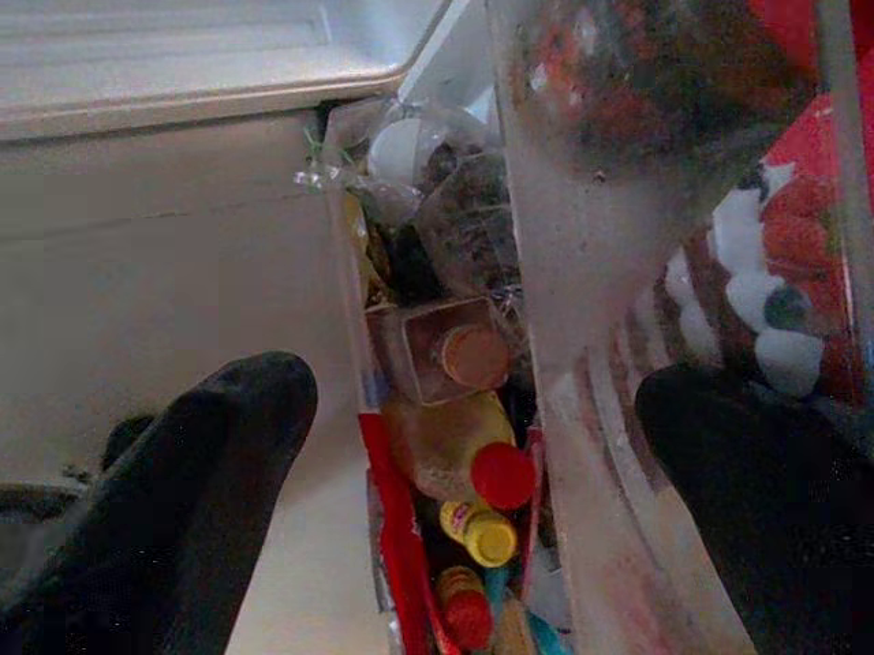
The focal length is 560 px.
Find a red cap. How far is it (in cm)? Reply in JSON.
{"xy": [466, 613], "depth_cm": 35.4}
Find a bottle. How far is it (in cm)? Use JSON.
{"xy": [469, 521], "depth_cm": 36.1}
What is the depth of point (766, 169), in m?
0.08
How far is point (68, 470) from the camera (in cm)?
53.8
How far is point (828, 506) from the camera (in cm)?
6.1
